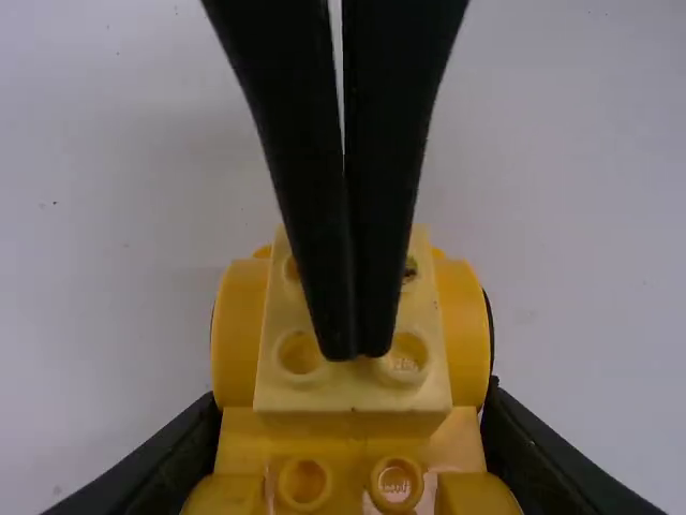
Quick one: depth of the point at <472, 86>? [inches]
7.1 inches.
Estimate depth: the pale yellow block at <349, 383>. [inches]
2.8 inches.
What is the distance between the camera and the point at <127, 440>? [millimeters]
99 millimeters.
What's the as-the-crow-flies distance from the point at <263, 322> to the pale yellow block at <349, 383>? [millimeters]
22 millimeters.
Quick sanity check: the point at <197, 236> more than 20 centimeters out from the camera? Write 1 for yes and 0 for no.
0
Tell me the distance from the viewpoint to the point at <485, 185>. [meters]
0.148 meters.
